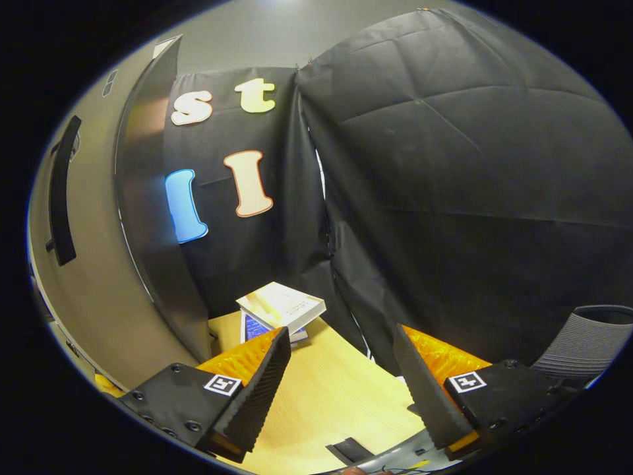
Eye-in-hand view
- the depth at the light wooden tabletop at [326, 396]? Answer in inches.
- 12.6 inches
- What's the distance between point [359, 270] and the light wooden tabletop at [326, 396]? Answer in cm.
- 57.6 centimetres
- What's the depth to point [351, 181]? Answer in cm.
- 71.4 centimetres
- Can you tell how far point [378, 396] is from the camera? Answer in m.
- 0.290 metres
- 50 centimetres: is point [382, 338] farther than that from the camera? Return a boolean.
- True
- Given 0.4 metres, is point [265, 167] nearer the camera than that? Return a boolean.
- False
